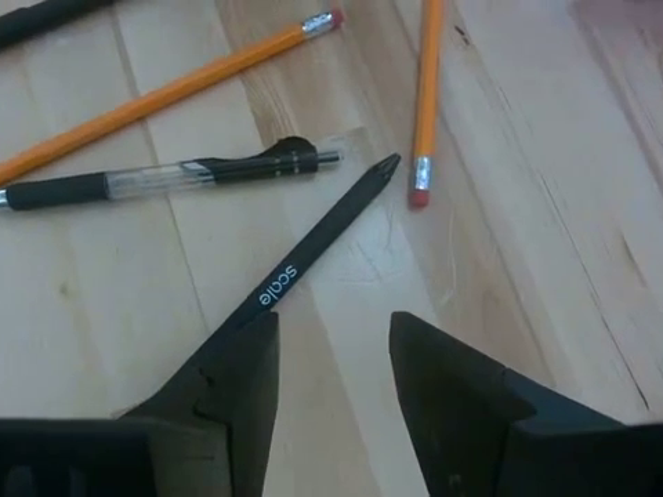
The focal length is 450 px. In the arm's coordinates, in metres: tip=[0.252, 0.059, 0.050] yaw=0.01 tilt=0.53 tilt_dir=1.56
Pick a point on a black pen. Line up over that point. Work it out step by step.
Black pen: at (278, 283)
Going straight down, the gripper lands at: (319, 328)
Gap right in the picture ≈ -0.016 m
Gap up in the picture ≈ 0.016 m
Picture right, in the arm's axes = (cos(yaw), sin(yaw)) = (cos(0.01), sin(0.01)) = (1.000, 0.010)
Picture up, in the arm's axes = (-sin(yaw), cos(yaw)) = (-0.010, 1.000)
Move = gap right × picture right + gap up × picture up = -0.016 × (1.000, 0.010) + 0.016 × (-0.010, 1.000) = (-0.016, 0.016) m
Target = tip + move = (0.252, 0.059) + (-0.016, 0.016) = (0.236, 0.075) m
Distance to move = √((-0.016)² + 0.016²) = 0.023 m
Lined up before moving (within 0.02 m)? 0.023 ≥ 0.02, so no
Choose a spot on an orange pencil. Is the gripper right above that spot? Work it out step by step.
Orange pencil: at (133, 111)
Going straight down, the gripper lands at: (319, 328)
Gap right in the picture ≈ -0.076 m
Gap up in the picture ≈ 0.088 m
Picture right, in the arm's axes = (cos(yaw), sin(yaw)) = (cos(0.01), sin(0.01)) = (1.000, 0.010)
Picture up, in the arm's axes = (-sin(yaw), cos(yaw)) = (-0.010, 1.000)
Move = gap right × picture right + gap up × picture up = -0.076 × (1.000, 0.010) + 0.088 × (-0.010, 1.000) = (-0.077, 0.087) m
Target = tip + move = (0.252, 0.059) + (-0.077, 0.087) = (0.175, 0.146) m
Distance to move = √((-0.077)² + 0.087²) = 0.116 m
Lined up (within 0.02 m)? 0.116 ≥ 0.02, so no
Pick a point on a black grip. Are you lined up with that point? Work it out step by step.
Black grip: at (80, 188)
Going straight down, the gripper lands at: (319, 328)
Gap right in the picture ≈ -0.092 m
Gap up in the picture ≈ 0.053 m
Picture right, in the arm's axes = (cos(yaw), sin(yaw)) = (cos(0.01), sin(0.01)) = (1.000, 0.010)
Picture up, in the arm's axes = (-sin(yaw), cos(yaw)) = (-0.010, 1.000)
Move = gap right × picture right + gap up × picture up = -0.092 × (1.000, 0.010) + 0.053 × (-0.010, 1.000) = (-0.093, 0.052) m
Target = tip + move = (0.252, 0.059) + (-0.093, 0.052) = (0.159, 0.111) m
Distance to move = √((-0.093)² + 0.052²) = 0.107 m
Lined up (within 0.02 m)? 0.107 ≥ 0.02, so no
